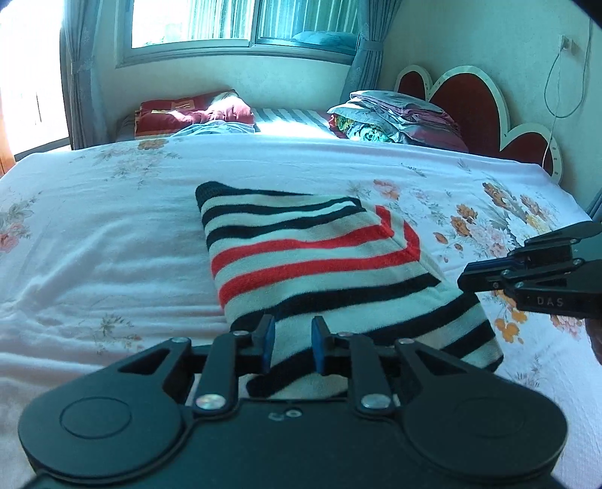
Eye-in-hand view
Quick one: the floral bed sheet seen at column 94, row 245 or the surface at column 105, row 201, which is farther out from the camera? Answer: the surface at column 105, row 201
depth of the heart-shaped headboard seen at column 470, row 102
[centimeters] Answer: 125.4 centimeters
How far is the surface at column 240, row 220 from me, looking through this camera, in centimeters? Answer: 27.2 centimeters
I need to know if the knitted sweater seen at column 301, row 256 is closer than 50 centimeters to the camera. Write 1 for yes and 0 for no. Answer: 1
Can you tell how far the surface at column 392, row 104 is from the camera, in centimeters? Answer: 116.4 centimeters
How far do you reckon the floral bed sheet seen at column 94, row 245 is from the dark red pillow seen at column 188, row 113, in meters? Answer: 1.295 meters
